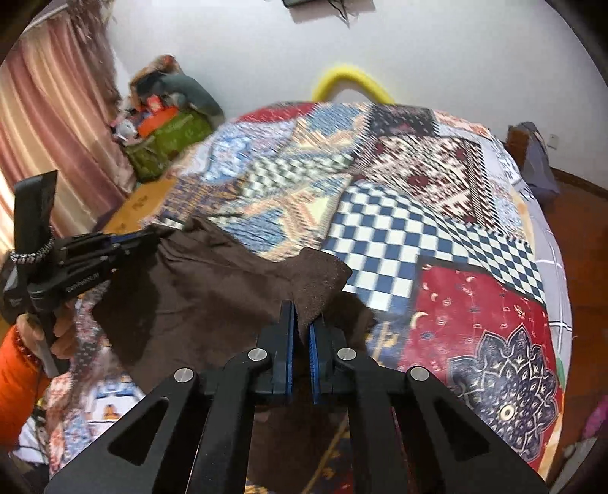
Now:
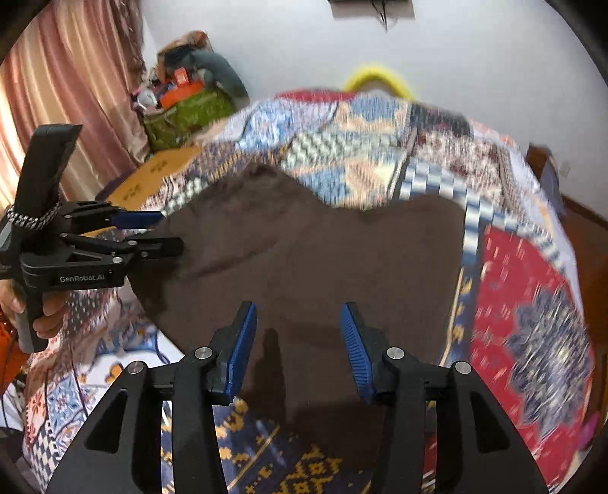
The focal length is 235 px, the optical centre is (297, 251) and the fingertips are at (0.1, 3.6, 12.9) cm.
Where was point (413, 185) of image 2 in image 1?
[349, 219]
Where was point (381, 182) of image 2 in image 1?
[313, 222]
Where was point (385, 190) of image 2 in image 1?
[316, 231]
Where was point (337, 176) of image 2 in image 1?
[274, 216]
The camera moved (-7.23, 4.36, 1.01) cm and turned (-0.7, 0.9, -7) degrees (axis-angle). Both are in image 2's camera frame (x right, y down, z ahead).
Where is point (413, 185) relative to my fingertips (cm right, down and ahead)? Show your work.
Match in image 1: (349, 219)
Lens distortion: too large to triangulate
Depth ≈ 21.5 cm
Right of the camera ≈ 12.0 cm
Down from the camera ≈ -6.9 cm
From the fingertips = (right, down, depth) − fingertips = (12.0, -6.9, 21.5) − (0.1, 3.6, 12.9) = (11.9, -10.5, 8.6) cm
If I closed now, would that point be between the fingertips? no
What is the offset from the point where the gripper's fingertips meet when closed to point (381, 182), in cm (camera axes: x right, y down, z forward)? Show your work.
Match in image 1: (313, 222)
Lens distortion: too large to triangulate
Depth ≈ 23.3 cm
Right of the camera ≈ 9.0 cm
Down from the camera ≈ -7.5 cm
From the fingertips = (right, down, depth) − fingertips = (9.0, -7.5, 23.3) − (0.1, 3.6, 12.9) = (8.9, -11.1, 10.4) cm
If I closed now, would that point be between the fingertips? no
